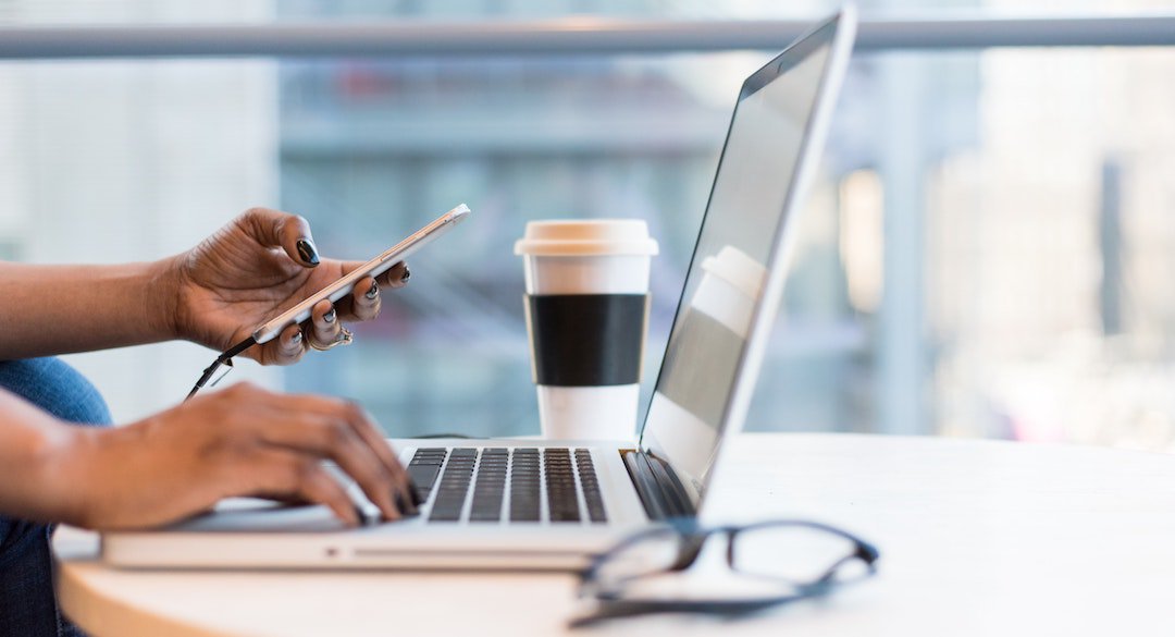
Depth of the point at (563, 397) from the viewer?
105.2 cm

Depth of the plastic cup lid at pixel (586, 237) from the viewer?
103.7 cm

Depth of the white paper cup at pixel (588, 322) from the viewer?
104.1 cm

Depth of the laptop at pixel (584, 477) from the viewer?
78.3 cm

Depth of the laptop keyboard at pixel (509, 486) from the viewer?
75.1 cm

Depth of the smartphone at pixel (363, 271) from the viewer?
90.5 cm

